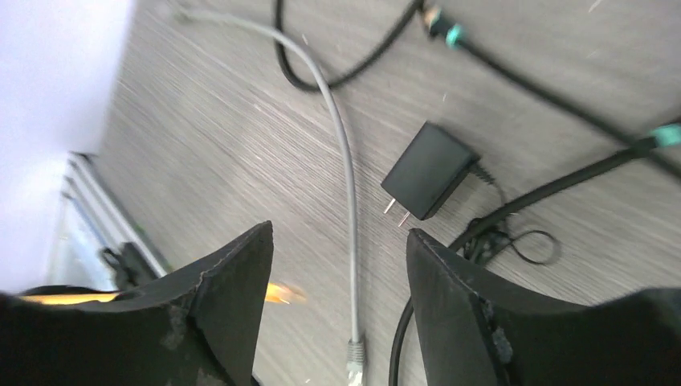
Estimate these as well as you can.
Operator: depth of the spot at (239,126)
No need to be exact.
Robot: around 33 centimeters
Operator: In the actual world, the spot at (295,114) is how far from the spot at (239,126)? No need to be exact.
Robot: around 7 centimeters
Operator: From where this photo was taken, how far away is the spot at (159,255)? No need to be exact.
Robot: around 41 centimeters
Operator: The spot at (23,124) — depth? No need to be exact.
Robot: around 48 centimeters
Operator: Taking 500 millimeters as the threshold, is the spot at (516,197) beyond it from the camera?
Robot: no
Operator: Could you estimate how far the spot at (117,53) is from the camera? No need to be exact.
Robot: around 45 centimeters
